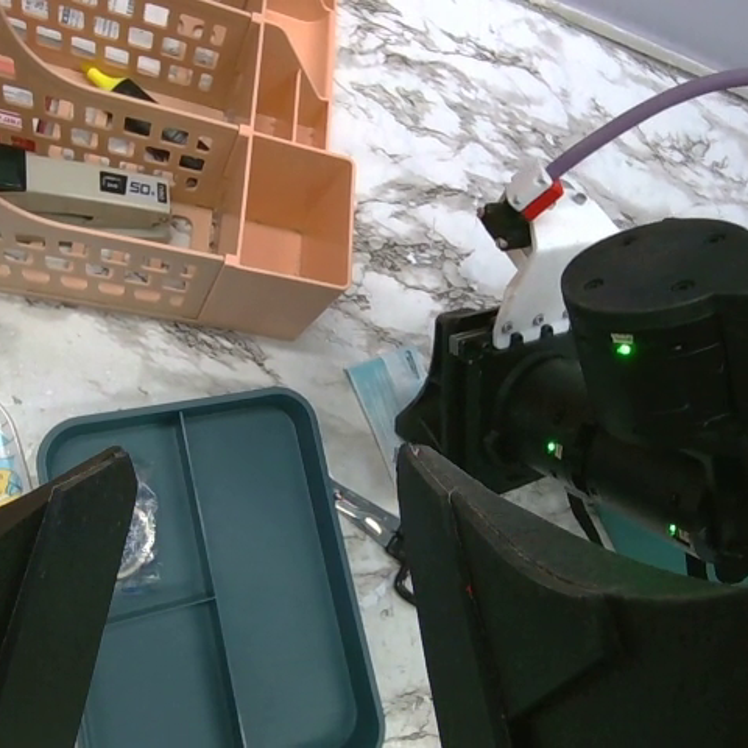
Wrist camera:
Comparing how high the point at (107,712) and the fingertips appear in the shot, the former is lower.
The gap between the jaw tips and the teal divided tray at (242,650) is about 0.237 m.
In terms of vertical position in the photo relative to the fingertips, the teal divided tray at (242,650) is further down.
